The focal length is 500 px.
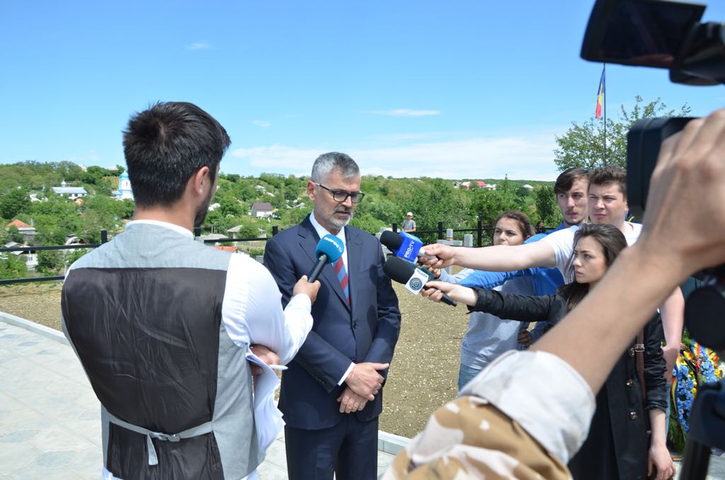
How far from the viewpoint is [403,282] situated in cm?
294

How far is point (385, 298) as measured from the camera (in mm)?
3266

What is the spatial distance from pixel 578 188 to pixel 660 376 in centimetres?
190

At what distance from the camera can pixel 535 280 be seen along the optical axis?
3.32m

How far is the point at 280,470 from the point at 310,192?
229cm

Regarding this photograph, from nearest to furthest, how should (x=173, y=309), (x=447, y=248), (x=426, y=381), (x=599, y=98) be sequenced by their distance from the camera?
(x=173, y=309) < (x=447, y=248) < (x=426, y=381) < (x=599, y=98)

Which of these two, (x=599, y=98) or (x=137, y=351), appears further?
(x=599, y=98)

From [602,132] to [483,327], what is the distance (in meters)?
29.3

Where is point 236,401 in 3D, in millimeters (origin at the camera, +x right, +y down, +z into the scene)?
(-436, 556, 1729)

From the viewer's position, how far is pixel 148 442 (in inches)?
65.9

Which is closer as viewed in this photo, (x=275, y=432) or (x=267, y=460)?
(x=275, y=432)

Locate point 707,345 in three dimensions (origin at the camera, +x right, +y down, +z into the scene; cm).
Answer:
(43, 13, 62)

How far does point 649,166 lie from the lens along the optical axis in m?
0.66

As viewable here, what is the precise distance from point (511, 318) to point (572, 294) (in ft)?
1.19

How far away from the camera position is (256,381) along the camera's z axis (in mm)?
1901

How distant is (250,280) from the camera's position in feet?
5.38

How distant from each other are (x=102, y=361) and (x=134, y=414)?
207mm

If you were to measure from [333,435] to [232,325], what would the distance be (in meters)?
1.49

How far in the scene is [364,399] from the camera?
2.88 metres

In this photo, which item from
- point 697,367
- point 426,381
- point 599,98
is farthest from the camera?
point 599,98

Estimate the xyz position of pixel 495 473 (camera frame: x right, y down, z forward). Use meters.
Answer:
(0.14, 0.24, 0.52)

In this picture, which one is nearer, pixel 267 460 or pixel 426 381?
pixel 267 460

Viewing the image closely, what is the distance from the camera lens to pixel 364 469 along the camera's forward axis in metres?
2.99
